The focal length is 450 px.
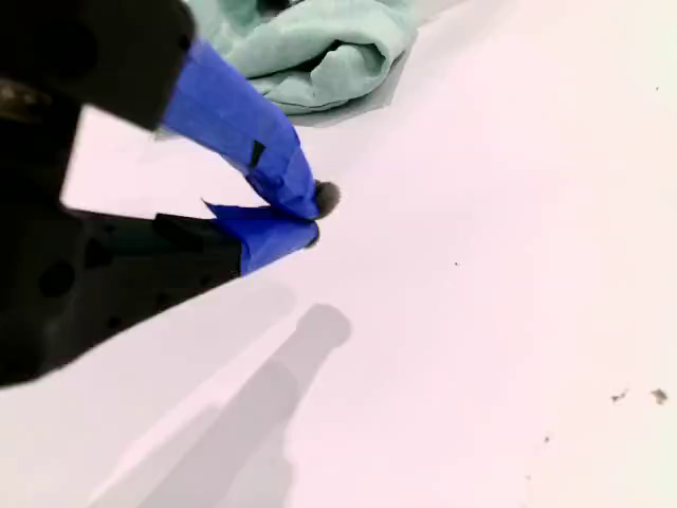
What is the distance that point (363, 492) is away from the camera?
10.1cm
